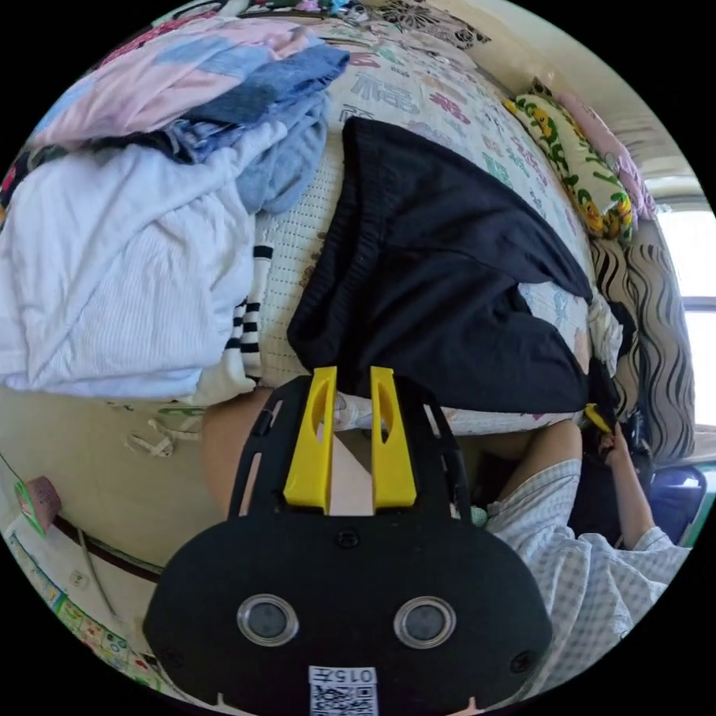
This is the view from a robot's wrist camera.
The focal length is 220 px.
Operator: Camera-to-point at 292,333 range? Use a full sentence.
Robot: The point at 292,333 lies at roughly 169 mm from the camera.
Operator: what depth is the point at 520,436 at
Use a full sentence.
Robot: The estimated depth of the point at 520,436 from the camera is 458 mm.
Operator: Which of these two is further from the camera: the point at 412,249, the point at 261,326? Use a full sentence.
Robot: Of the point at 412,249 and the point at 261,326, the one with the larger depth is the point at 412,249.
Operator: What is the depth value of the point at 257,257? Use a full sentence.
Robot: In camera coordinates, the point at 257,257 has a depth of 163 mm.
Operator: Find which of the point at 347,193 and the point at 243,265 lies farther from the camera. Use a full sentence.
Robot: As for the point at 347,193 and the point at 243,265, the farther away is the point at 347,193.
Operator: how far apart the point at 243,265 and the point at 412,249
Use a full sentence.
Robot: The distance separating the point at 243,265 and the point at 412,249 is roughly 173 mm.
